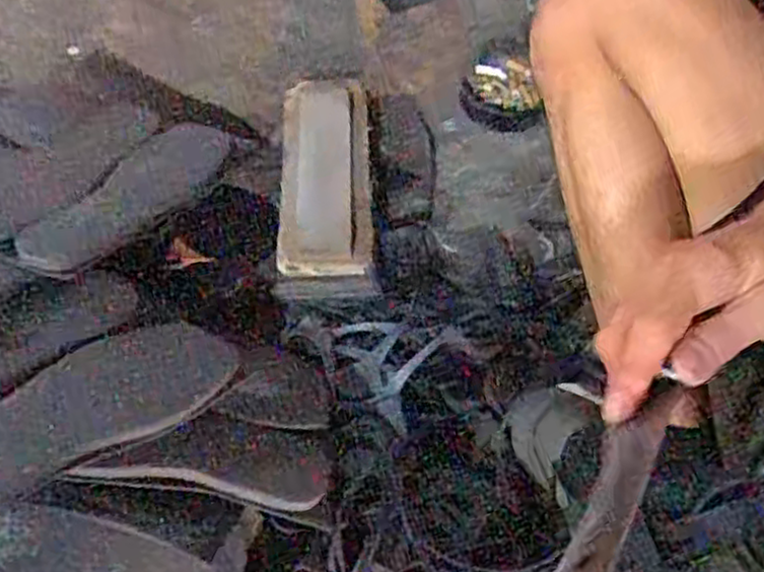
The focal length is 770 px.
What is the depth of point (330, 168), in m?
0.746
